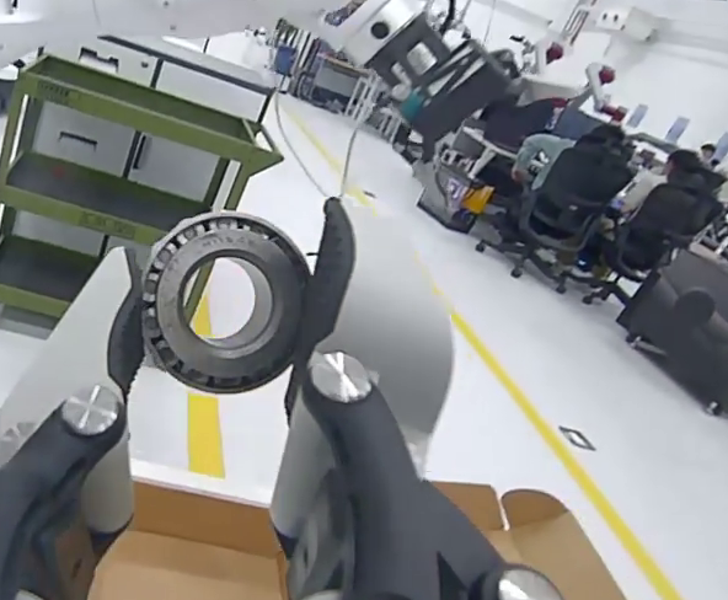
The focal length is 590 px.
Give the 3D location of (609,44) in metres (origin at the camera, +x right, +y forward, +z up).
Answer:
(2.271, 6.027, 2.407)

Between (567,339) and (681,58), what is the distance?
3.812 metres

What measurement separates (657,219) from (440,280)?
143.0cm

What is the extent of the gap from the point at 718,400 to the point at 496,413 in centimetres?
161.6

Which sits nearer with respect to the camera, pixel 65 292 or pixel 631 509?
pixel 65 292

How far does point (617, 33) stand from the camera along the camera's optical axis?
19.704 feet

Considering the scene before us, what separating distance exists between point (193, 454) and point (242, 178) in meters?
0.759

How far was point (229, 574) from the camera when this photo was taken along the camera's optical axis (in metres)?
0.590

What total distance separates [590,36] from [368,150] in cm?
244.6

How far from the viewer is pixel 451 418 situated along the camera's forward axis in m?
2.263

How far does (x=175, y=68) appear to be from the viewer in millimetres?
1595

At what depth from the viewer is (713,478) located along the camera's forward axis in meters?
2.786

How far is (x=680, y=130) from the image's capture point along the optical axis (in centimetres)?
558.0

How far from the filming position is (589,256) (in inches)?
169.47

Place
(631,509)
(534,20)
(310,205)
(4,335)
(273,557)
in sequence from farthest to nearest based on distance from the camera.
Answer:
(534,20)
(310,205)
(631,509)
(4,335)
(273,557)

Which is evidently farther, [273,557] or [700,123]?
[700,123]

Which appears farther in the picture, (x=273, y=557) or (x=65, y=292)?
(x=65, y=292)

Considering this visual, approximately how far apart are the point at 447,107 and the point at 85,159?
1599 millimetres

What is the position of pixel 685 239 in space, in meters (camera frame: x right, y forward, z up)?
(1.824, 3.923, 0.365)

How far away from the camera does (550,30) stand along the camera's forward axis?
19.864ft

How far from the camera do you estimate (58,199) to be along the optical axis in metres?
1.428

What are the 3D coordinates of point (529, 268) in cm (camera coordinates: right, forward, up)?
(105.7, 433.3, 22.1)

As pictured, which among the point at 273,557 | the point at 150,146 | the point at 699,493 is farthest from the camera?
the point at 699,493
